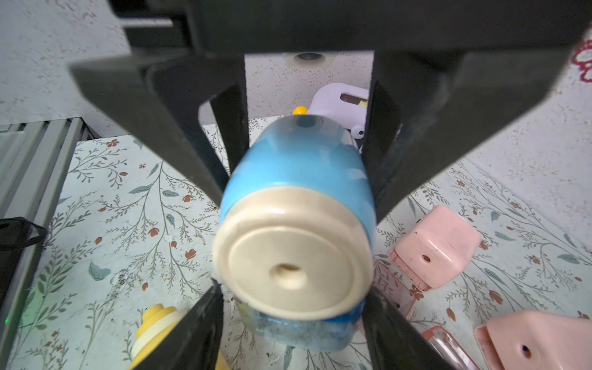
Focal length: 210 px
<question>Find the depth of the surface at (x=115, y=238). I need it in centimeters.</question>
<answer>It's 24.5 cm away.</answer>
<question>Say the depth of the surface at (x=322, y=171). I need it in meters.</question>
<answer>Depth: 0.062 m.</answer>
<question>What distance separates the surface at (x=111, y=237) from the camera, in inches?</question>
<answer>That's 9.6 in.</answer>
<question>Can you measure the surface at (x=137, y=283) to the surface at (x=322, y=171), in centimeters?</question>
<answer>Looks like 25.4 cm.</answer>
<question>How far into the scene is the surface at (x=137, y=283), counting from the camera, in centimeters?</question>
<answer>Its depth is about 21.7 cm.</answer>
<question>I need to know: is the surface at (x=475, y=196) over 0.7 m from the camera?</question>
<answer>No.</answer>
